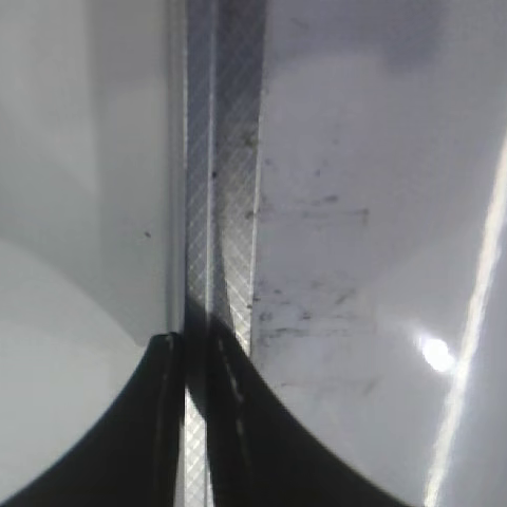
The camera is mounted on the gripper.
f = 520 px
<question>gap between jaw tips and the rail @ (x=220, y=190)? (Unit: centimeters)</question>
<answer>4.7 centimeters.</answer>
